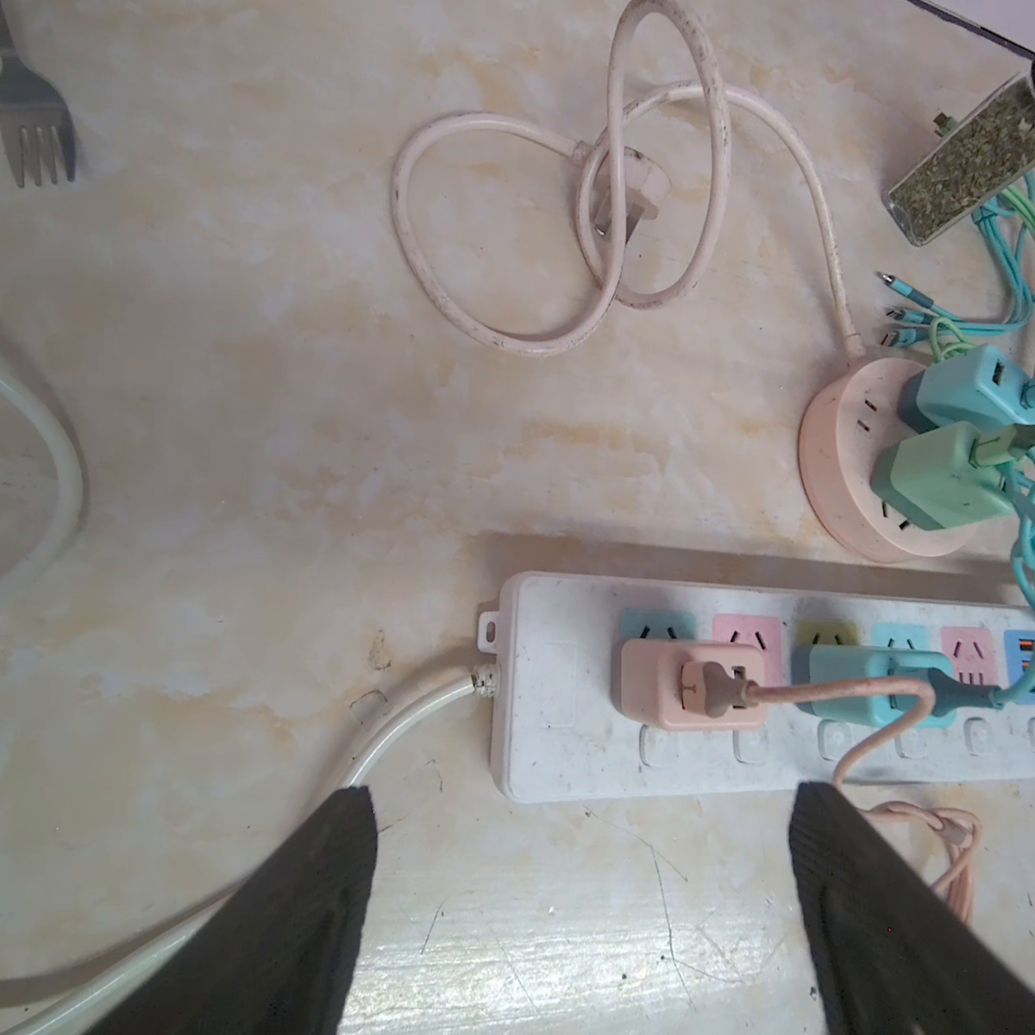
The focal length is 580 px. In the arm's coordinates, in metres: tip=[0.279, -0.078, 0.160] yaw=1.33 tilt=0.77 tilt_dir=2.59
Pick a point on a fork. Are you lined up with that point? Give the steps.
Fork: at (37, 127)
Where the gripper would land if lowered vertically: (465, 727)
Gap right in the picture ≈ -0.178 m
Gap up in the picture ≈ 0.215 m
Picture right, in the arm's axes = (cos(yaw), sin(yaw)) = (cos(1.33), sin(1.33)) = (0.238, 0.971)
Picture up, in the arm's axes = (-sin(yaw), cos(yaw)) = (-0.971, 0.238)
Move = gap right × picture right + gap up × picture up = -0.178 × (0.238, 0.971) + 0.215 × (-0.971, 0.238) = (-0.251, -0.122) m
Target = tip + move = (0.279, -0.078) + (-0.251, -0.122) = (0.028, -0.200) m
Length of the move = √((-0.251)² + (-0.122)²) = 0.279 m
Lined up (within 0.02 m)? 0.279 ≥ 0.02, so no
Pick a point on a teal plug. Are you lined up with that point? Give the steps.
Teal plug: at (831, 662)
Where the gripper would land if lowered vertically: (465, 727)
Gap right in the picture ≈ 0.135 m
Gap up in the picture ≈ 0.023 m
Picture right, in the arm's axes = (cos(yaw), sin(yaw)) = (cos(1.33), sin(1.33)) = (0.238, 0.971)
Picture up, in the arm's axes = (-sin(yaw), cos(yaw)) = (-0.971, 0.238)
Move = gap right × picture right + gap up × picture up = 0.135 × (0.238, 0.971) + 0.023 × (-0.971, 0.238) = (0.010, 0.137) m
Target = tip + move = (0.279, -0.078) + (0.010, 0.137) = (0.289, 0.059) m
Length of the move = √(0.010² + 0.137²) = 0.137 m
Lined up (within 0.02 m)? 0.137 ≥ 0.02, so no
